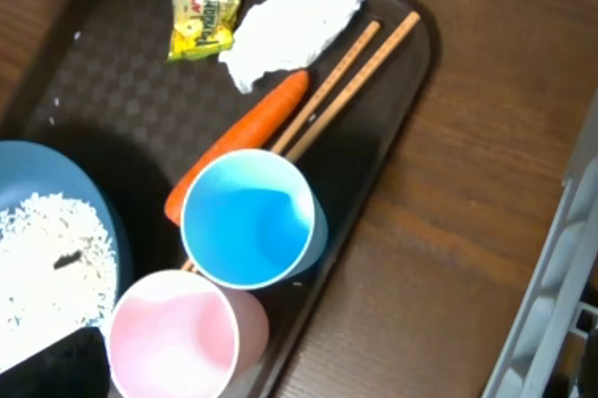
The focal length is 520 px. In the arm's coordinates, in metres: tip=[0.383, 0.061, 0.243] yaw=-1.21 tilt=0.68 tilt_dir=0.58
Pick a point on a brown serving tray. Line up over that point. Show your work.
Brown serving tray: pixel (130, 110)
Spot straight below the gripper: (421, 327)
Error right in the picture ≈ -0.221 m
Error up in the picture ≈ 0.162 m
Picture right, in the arm's axes = (cos(yaw), sin(yaw)) = (cos(-1.21), sin(-1.21)) = (0.353, -0.936)
Picture up, in the arm's axes = (-sin(yaw), cos(yaw)) = (0.936, 0.353)
Move = error right × picture right + error up × picture up = -0.221 × (0.353, -0.936) + 0.162 × (0.936, 0.353) = (0.074, 0.264) m
Goal = tip + move = (0.383, 0.061) + (0.074, 0.264) = (0.457, 0.325) m
Length of the move = √(0.074² + 0.264²) = 0.274 m
Lined up to begin with (within 0.02 m)? 0.274 ≥ 0.02, so no
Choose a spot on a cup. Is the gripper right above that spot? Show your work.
Cup: pixel (187, 330)
Spot straight below the gripper: (421, 327)
Error right in the picture ≈ -0.129 m
Error up in the picture ≈ -0.001 m
Picture right, in the arm's axes = (cos(yaw), sin(yaw)) = (cos(-1.21), sin(-1.21)) = (0.353, -0.936)
Picture up, in the arm's axes = (-sin(yaw), cos(yaw)) = (0.936, 0.353)
Move = error right × picture right + error up × picture up = -0.129 × (0.353, -0.936) + (-0.001) × (0.936, 0.353) = (-0.046, 0.120) m
Goal = tip + move = (0.383, 0.061) + (-0.046, 0.120) = (0.337, 0.181) m
Length of the move = √((-0.046)² + 0.120²) = 0.129 m
Lined up (within 0.02 m)? 0.129 ≥ 0.02, so no
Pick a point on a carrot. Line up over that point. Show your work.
Carrot: pixel (257, 124)
Spot straight below the gripper: (421, 327)
Error right in the picture ≈ -0.107 m
Error up in the picture ≈ 0.136 m
Picture right, in the arm's axes = (cos(yaw), sin(yaw)) = (cos(-1.21), sin(-1.21)) = (0.353, -0.936)
Picture up, in the arm's axes = (-sin(yaw), cos(yaw)) = (0.936, 0.353)
Move = error right × picture right + error up × picture up = -0.107 × (0.353, -0.936) + 0.136 × (0.936, 0.353) = (0.090, 0.148) m
Goal = tip + move = (0.383, 0.061) + (0.090, 0.148) = (0.473, 0.209) m
Length of the move = √(0.090² + 0.148²) = 0.173 m
Lined up to begin with (within 0.02 m)? 0.173 ≥ 0.02, so no
